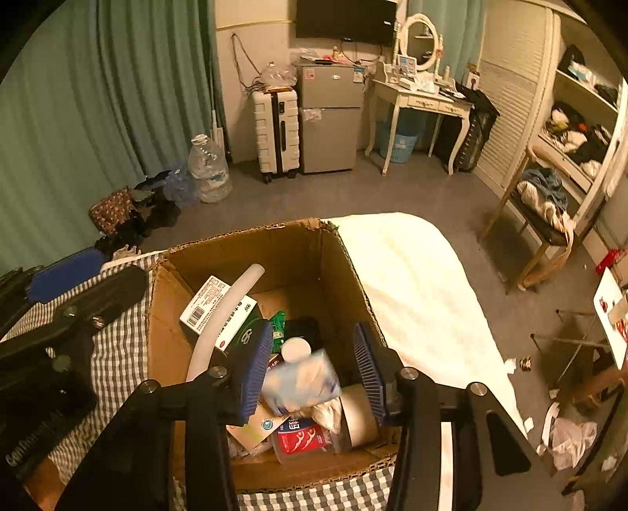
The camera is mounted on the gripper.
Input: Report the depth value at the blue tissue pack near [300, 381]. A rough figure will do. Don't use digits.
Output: twenty-three centimetres
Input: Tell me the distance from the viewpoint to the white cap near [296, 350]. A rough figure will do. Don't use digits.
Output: twenty-five centimetres
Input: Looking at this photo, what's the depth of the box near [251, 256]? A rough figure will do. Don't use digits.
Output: thirty-one centimetres
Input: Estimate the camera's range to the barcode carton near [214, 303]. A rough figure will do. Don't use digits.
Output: twenty-eight centimetres
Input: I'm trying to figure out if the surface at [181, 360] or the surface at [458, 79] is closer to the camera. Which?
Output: the surface at [181, 360]
